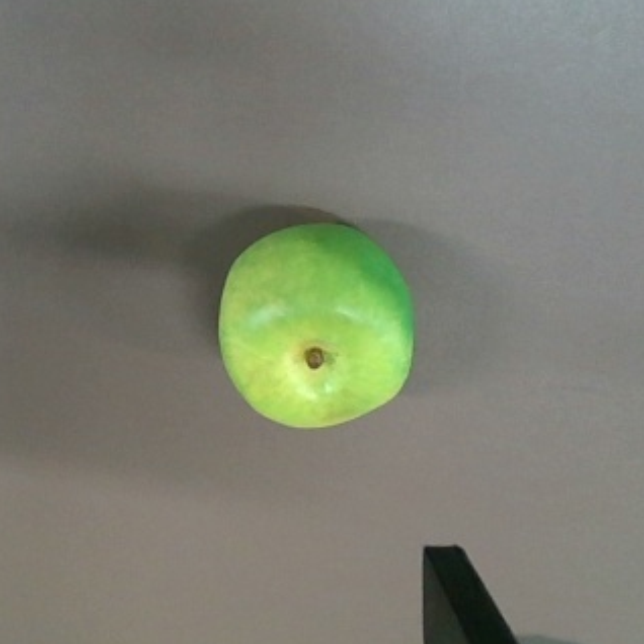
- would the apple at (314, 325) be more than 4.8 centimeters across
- yes
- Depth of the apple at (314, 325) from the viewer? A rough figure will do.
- approximately 29 centimeters
